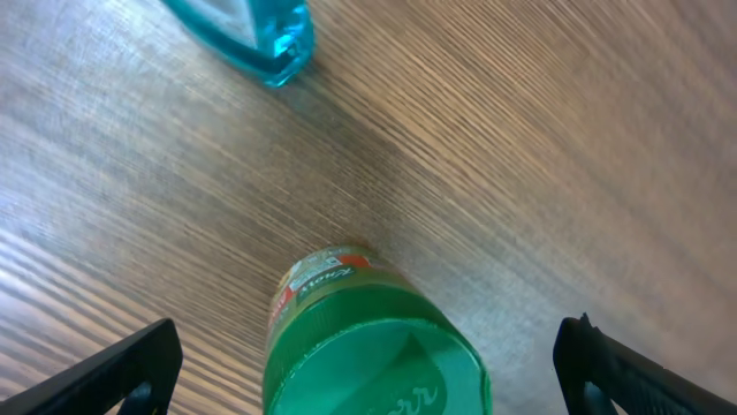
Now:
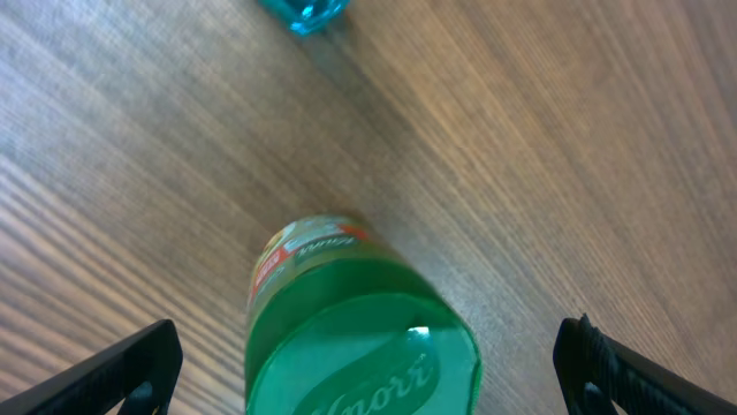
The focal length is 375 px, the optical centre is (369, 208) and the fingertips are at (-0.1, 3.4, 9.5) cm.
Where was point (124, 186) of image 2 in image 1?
[142, 254]
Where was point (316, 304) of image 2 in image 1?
[318, 336]
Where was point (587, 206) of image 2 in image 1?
[595, 192]
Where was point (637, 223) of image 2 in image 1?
[654, 198]
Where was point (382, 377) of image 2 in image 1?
[390, 401]
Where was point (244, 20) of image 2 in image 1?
[221, 86]
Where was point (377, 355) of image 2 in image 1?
[379, 381]
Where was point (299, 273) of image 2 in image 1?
[302, 310]
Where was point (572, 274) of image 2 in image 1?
[595, 263]
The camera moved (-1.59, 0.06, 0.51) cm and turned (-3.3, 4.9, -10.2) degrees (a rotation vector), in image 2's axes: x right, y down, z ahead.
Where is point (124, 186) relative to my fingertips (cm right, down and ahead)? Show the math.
Match in image 1: (142, 254)
Lens distortion: small
Corrected for the turn = (142, 254) rotated by (3.3, -4.9, 10.2) degrees = (93, 188)
Disparity in x = 93 − 124 = -31 px
Pixels from centre = 93 − 369 = -276 px
Depth = (focal length × move right − pixels from centre × move ahead) / disparity = (375 × (-1.59) − (-276) × 0.51) / (-31) = (-596.25 − (-140.76)) / (-31) = -455.49 / (-31) = 14.7 cm
Right of the camera = (x − centre x) × depth / focal length = (124 − 369) × 14.7 / 375 = -9.6 cm
Down from the camera = (y − centre y) × depth / focal length = (186 − 208) × 14.7 / 375 = -0.9 cm
Offset = (right, down, depth) − fingertips = (-9.6, -0.9, 14.7) − (-0.1, 3.4, 9.5) = (-9.5, -4.3, 5.2) cm
Between the fingers? no
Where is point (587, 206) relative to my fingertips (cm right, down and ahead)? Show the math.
Match in image 1: (595, 192)
Lens distortion: small
Corrected for the turn = (595, 192) rotated by (3.3, -4.9, 10.2) degrees = (555, 207)
Disparity in x = 555 − 587 = -32 px
Pixels from centre = 555 − 369 = 186 px
Depth = (focal length × move right − pixels from centre × move ahead) / disparity = (375 × (-1.59) − 186 × 0.51) / (-32) = (-596.25 − 94.86) / (-32) = -691.11 / (-32) = 21.6 cm
Right of the camera = (x − centre x) × depth / focal length = (587 − 369) × 21.6 / 375 = 12.6 cm
Down from the camera = (y − centre y) × depth / focal length = (206 − 208) × 21.6 / 375 = -0.1 cm
Offset = (right, down, depth) − fingertips = (12.6, -0.1, 21.6) − (-0.1, 3.4, 9.5) = (12.7, -3.5, 12.1) cm
Between the fingers? no
